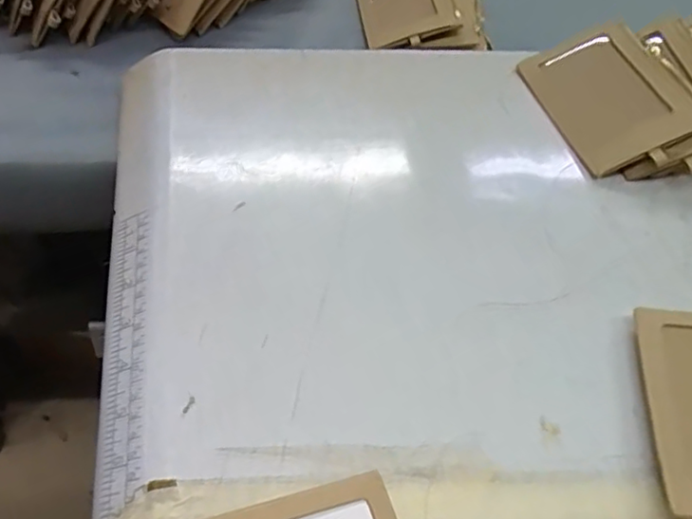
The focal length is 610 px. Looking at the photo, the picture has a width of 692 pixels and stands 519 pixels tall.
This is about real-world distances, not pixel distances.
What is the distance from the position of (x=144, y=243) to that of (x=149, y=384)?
0.295 feet

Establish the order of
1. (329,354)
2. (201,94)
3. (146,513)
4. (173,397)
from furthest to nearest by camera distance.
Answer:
(201,94) → (329,354) → (173,397) → (146,513)

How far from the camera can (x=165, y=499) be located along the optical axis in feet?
0.901

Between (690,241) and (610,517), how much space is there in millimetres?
190

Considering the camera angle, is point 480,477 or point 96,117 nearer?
point 480,477

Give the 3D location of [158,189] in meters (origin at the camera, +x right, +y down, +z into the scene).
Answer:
(-0.121, -0.045, 0.374)

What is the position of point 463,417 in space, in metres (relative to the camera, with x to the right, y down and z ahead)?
(0.056, 0.081, 0.329)

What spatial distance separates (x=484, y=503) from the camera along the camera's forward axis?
30.7cm

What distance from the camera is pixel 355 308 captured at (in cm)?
34.9

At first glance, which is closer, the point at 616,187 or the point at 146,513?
the point at 146,513

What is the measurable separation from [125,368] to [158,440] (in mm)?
47

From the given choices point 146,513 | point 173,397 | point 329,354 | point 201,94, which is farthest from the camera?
point 201,94

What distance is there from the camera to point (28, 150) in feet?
1.325

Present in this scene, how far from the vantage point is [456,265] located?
378mm

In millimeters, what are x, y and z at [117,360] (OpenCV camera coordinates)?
(-126, 55, 318)

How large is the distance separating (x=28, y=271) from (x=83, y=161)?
270 mm

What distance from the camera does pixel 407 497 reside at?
11.81 inches

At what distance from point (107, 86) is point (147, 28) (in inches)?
3.15

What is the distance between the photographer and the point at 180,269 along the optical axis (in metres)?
0.344

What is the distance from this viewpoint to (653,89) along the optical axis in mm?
440

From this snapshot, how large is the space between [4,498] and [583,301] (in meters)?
0.961

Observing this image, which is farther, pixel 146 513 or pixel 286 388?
pixel 286 388

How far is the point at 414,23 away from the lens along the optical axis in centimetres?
51.4
